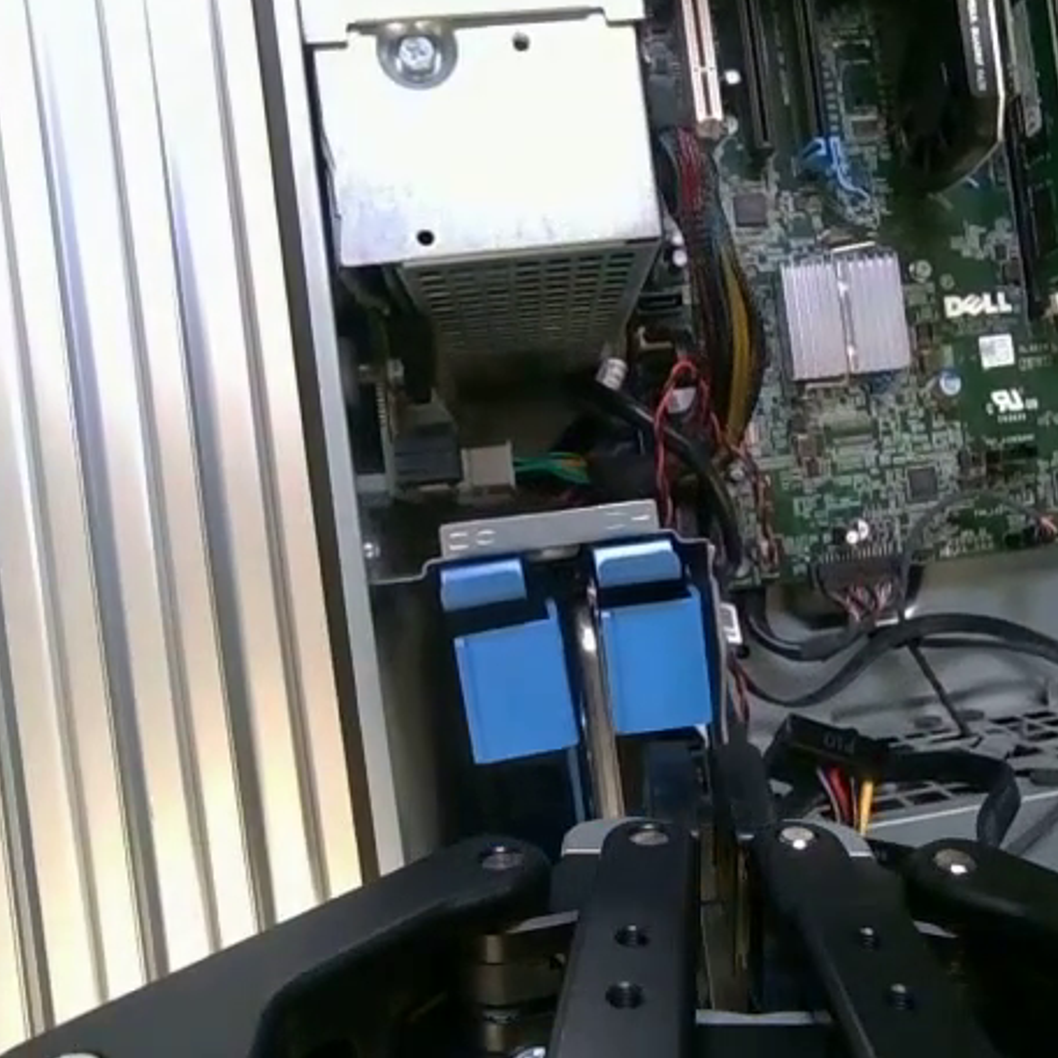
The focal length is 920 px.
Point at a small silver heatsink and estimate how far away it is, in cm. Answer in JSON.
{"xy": [845, 298], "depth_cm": 32.9}
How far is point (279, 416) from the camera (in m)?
0.335
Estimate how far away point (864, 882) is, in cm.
9.8
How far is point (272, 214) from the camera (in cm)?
33.5
